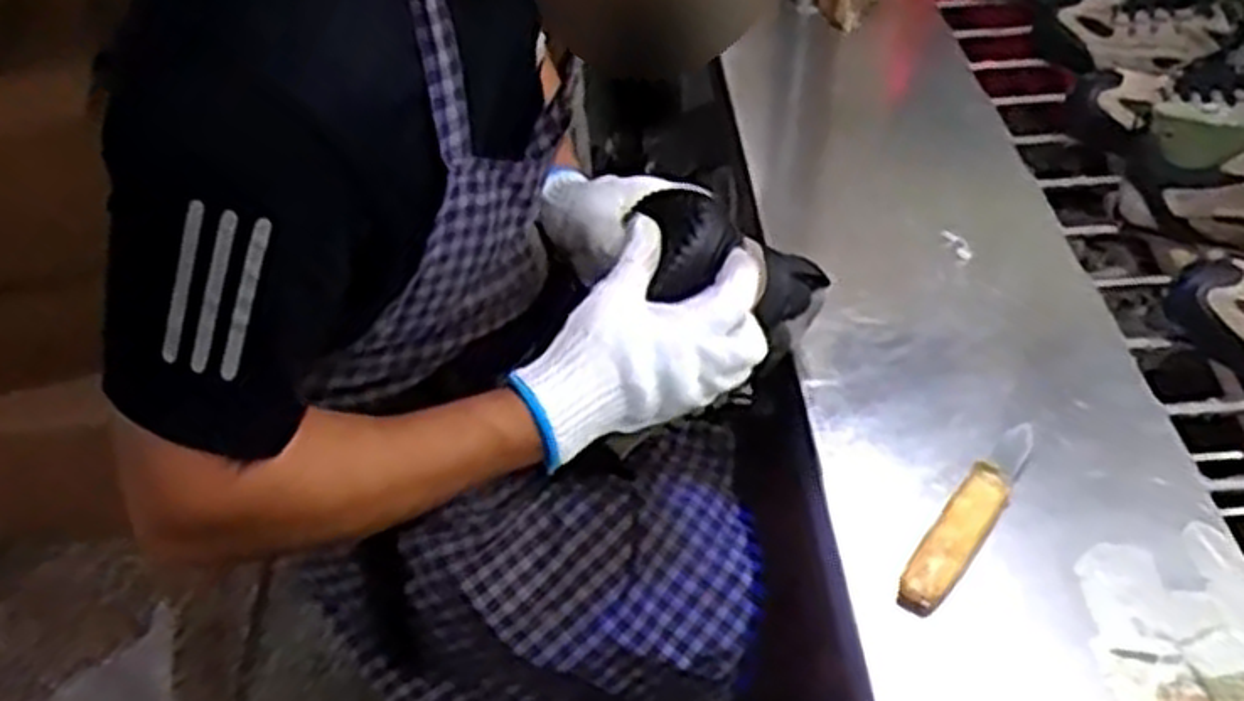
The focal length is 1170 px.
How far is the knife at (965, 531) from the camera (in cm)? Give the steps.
Edge pixels: (1030, 423), (906, 610)
Real size parallel to the image plane ≈ 13.9 cm
Apparent size = √((1030 − 906)² + (610 − 423)²) = 224 px
Distance from the camera = focal length × real size ÷ apparent size = 1170 × 13.9 ÷ 224 = 72.6 cm
